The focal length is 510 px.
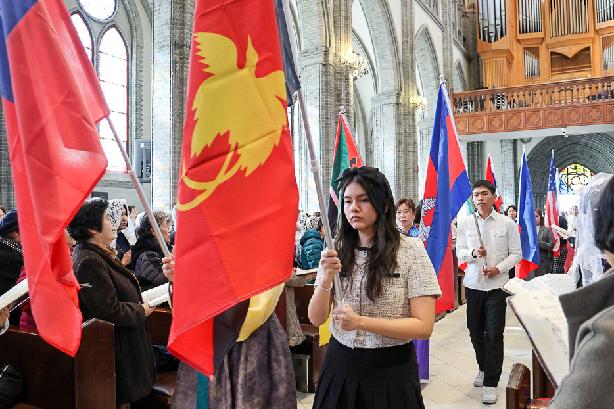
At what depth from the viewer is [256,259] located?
1.63m

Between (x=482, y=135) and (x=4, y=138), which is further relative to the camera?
(x=482, y=135)

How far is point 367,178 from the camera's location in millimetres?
2029

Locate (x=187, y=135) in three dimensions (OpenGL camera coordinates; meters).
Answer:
(-0.39, 0.23, -1.70)

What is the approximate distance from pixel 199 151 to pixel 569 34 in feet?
67.9

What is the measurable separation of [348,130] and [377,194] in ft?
10.7

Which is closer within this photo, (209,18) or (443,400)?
(209,18)

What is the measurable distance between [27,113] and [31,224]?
408 millimetres

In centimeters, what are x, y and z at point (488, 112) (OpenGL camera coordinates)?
(521, 264, -1481)

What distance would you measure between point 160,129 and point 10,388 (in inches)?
217

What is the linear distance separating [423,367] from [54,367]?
2956 millimetres

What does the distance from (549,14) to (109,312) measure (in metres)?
21.0

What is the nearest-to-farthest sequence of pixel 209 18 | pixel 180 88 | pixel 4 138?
pixel 209 18
pixel 180 88
pixel 4 138

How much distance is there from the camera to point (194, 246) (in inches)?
62.9

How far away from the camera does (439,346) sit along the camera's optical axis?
19.3ft

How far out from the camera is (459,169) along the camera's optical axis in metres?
4.05

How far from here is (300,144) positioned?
1148cm

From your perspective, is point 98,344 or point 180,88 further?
point 180,88

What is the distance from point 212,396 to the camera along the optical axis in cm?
214

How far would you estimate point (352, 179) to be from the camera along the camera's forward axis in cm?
206

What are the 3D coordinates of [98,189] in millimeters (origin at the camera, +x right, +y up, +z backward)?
(-4768, 340, -11729)

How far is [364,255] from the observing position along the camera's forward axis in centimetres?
208

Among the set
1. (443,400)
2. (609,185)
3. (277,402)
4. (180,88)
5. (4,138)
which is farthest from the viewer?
(4,138)
